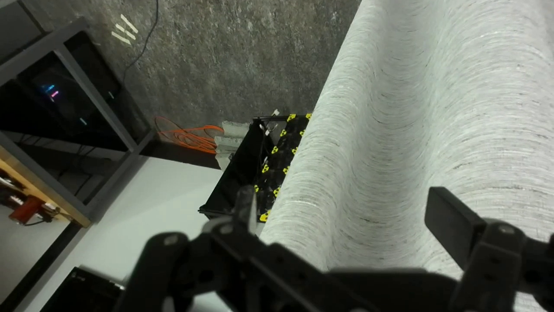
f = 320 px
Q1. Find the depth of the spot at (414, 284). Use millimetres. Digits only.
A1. 92

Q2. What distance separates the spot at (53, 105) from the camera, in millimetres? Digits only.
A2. 1820

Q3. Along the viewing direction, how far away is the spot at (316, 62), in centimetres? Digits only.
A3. 136.5

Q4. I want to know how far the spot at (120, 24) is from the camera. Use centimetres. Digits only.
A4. 170.2

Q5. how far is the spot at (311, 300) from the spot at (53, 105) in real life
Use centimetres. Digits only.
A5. 219.8

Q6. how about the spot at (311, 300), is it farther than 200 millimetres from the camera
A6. No

